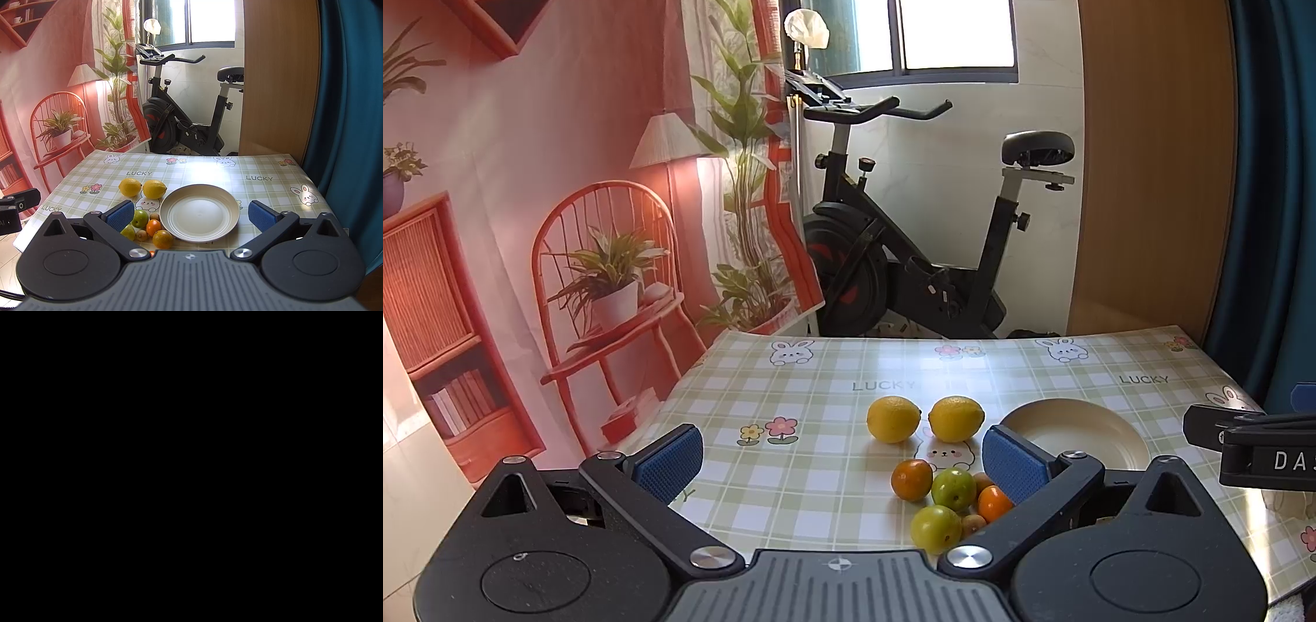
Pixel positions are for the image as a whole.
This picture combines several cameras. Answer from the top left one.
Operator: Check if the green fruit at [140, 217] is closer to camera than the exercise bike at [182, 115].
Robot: Yes.
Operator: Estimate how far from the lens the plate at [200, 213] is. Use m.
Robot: ~0.426 m.
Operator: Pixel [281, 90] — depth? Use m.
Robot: ~0.588 m.
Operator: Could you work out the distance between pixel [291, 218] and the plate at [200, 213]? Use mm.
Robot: ~368 mm.
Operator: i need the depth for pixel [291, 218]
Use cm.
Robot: ~7.5 cm.
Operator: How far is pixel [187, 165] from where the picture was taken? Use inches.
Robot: ~24.7 in.
